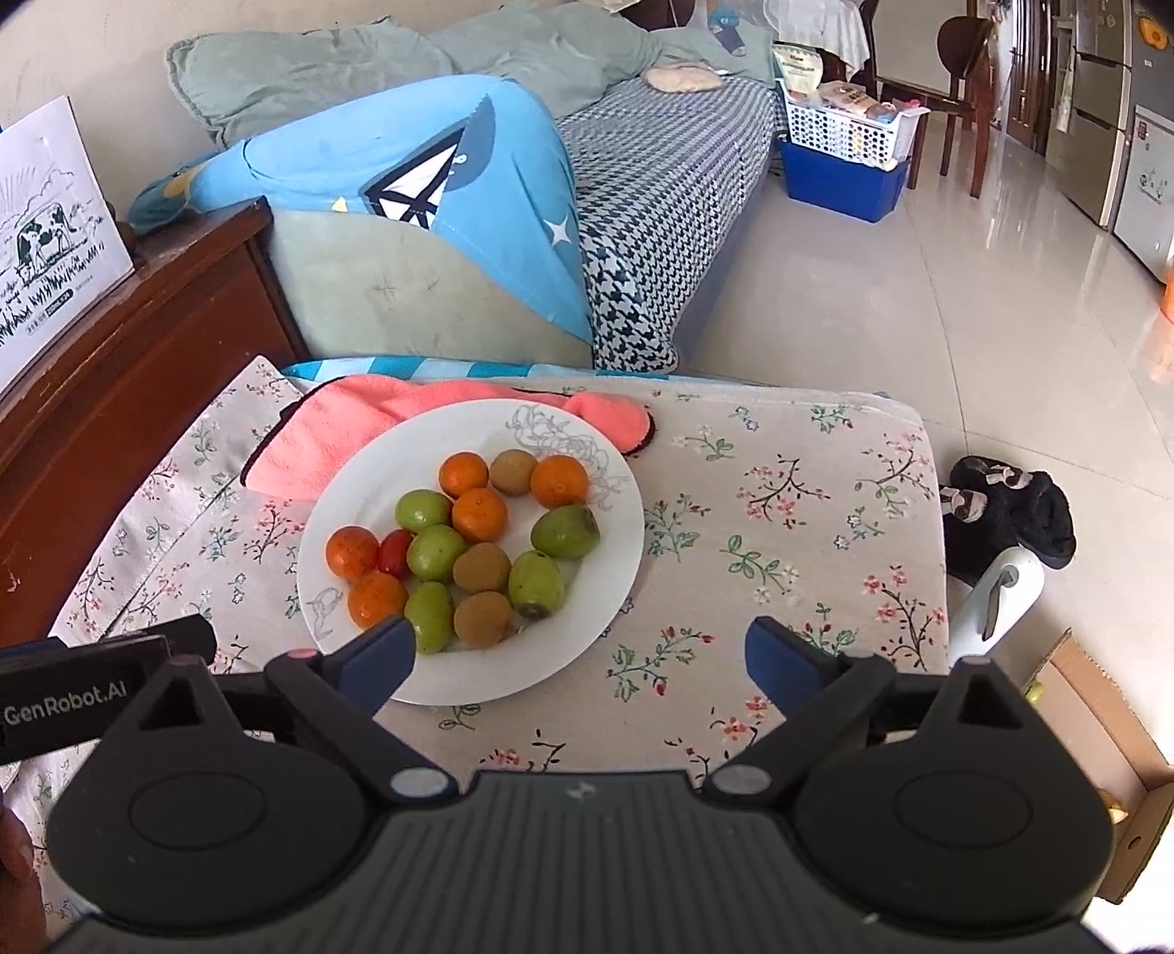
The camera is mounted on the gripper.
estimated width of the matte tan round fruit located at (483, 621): 28 mm
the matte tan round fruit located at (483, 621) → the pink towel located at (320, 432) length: 209 mm
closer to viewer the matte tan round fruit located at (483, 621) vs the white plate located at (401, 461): the matte tan round fruit
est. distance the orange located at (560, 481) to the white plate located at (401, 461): 117 mm
